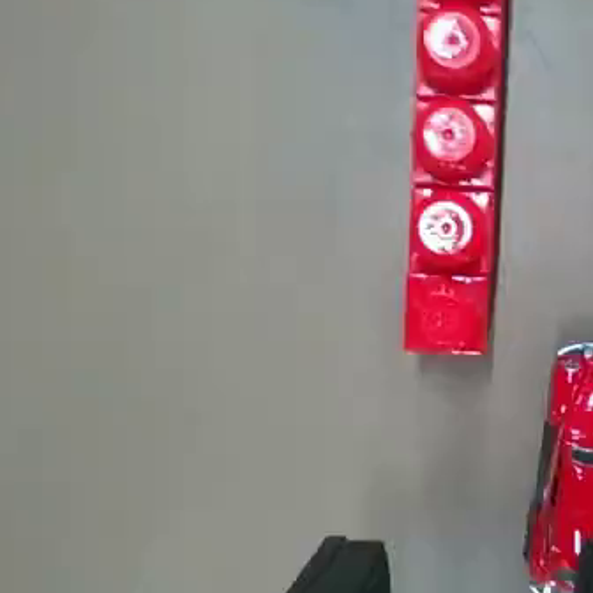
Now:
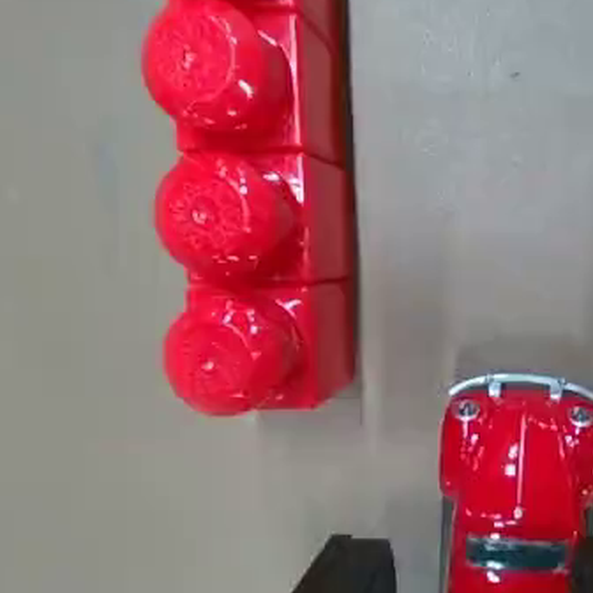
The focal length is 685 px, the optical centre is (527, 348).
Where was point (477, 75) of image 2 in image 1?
[589, 140]
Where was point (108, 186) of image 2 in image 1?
[328, 195]
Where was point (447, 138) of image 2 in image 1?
[565, 181]
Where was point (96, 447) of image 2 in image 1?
[299, 376]
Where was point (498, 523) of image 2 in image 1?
[591, 440]
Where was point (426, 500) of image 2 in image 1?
[528, 427]
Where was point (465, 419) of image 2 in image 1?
[569, 371]
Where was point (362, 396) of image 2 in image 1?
[491, 352]
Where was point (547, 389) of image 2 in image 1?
out of view
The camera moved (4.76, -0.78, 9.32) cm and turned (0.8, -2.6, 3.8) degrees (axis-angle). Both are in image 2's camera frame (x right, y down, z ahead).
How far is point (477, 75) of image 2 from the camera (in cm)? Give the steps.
Same point in image 1: (589, 140)
Lens distortion: small
Corrected for the turn = (589, 140) rotated by (-0.8, 2.6, -3.8) degrees = (606, 145)
Parallax in x = 606 - 477 = 129 px
Pixels from centre = 606 - 527 = 79 px
Depth = (focal length * move right - pixels from centre * move ahead) / parallax = (685 * 4.76 - 79 * 9.32) / 129 = (3260.6 - 736.28) / 129 = 2524.32 / 129 = 19.6 cm
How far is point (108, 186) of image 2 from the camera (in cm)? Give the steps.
Same point in image 1: (328, 195)
Lens distortion: small
Corrected for the turn = (328, 195) rotated by (-0.8, 2.6, -3.8) degrees = (353, 219)
Parallax in x = 353 - 108 = 245 px
Pixels from centre = 353 - 527 = -174 px
Depth = (focal length * move right - pixels from centre * move ahead) / parallax = (685 * 4.76 - (-174) * 9.32) / 245 = (3260.6 - (-1621.68)) / 245 = 4882.28 / 245 = 19.9 cm
